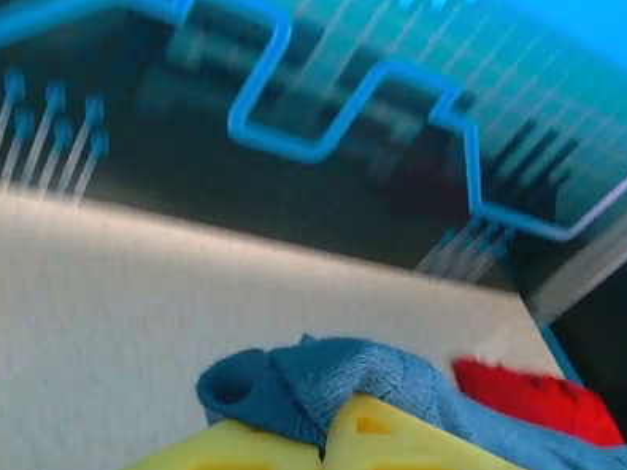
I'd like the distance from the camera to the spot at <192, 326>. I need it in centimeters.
64.7 cm
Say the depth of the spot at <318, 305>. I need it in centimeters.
77.3 cm
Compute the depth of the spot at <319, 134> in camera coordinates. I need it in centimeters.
69.2 cm
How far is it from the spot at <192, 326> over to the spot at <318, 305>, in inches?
7.2 in
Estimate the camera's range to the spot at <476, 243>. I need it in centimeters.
91.8 cm
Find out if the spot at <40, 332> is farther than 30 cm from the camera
Yep
